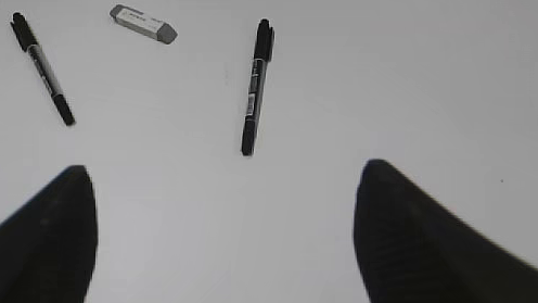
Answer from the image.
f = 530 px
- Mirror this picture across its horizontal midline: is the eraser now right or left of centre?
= left
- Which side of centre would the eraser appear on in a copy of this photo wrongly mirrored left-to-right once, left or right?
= right
